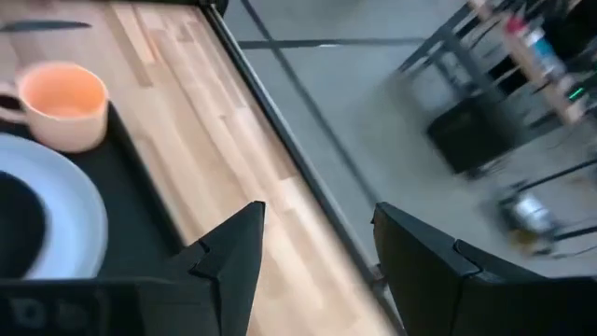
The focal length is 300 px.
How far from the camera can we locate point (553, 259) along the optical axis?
2.588 metres

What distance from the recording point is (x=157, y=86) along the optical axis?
54.3 cm

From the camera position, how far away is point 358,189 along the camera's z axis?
1946 millimetres

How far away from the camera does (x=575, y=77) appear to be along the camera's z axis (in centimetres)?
251.9

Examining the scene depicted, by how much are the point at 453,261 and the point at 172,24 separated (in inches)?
27.87

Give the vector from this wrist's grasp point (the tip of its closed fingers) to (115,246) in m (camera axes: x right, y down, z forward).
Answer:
(-0.249, 0.086, 0.286)

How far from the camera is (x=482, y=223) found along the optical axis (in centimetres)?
245.7

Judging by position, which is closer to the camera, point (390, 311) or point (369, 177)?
point (390, 311)

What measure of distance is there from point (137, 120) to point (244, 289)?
1.626 ft

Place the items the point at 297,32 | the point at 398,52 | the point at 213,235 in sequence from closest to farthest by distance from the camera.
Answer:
the point at 213,235 → the point at 297,32 → the point at 398,52

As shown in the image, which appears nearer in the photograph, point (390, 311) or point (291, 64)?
point (390, 311)

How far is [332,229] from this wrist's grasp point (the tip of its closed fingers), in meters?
0.489

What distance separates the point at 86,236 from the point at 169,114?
0.778ft

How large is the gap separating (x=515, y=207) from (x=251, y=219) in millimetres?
3135

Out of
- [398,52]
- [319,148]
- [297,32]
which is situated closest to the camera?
[319,148]

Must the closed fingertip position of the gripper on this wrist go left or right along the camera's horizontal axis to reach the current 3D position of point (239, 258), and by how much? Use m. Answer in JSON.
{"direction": "left", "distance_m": 0.024}

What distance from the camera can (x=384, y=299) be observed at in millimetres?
547

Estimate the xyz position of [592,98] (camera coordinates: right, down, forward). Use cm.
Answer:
(234.9, -54.2, 239.0)

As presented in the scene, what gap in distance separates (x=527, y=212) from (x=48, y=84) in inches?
126.11

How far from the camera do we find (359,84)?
8.142 feet

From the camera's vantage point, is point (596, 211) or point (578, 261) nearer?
point (578, 261)

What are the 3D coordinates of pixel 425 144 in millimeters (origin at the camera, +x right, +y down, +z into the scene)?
(1094, -193, 2572)

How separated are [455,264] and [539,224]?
3.239m

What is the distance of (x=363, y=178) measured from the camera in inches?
79.29

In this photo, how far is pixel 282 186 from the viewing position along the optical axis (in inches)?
22.65

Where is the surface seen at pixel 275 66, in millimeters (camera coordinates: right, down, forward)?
(-144, -679, 2063)

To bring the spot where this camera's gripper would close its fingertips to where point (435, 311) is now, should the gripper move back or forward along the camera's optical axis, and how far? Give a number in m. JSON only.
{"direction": "back", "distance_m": 0.039}
